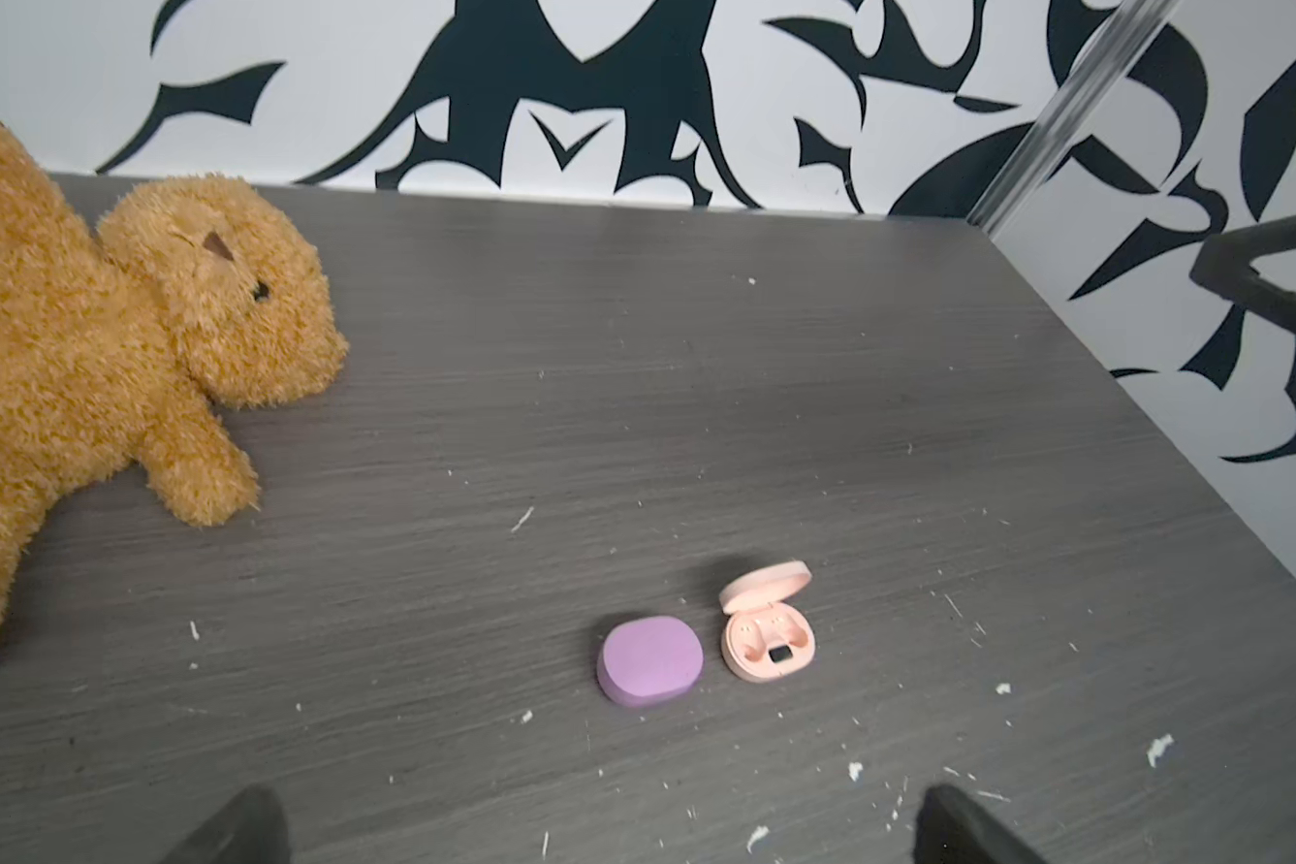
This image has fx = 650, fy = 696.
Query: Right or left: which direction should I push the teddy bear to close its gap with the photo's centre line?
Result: Right
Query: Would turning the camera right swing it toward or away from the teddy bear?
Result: Away from
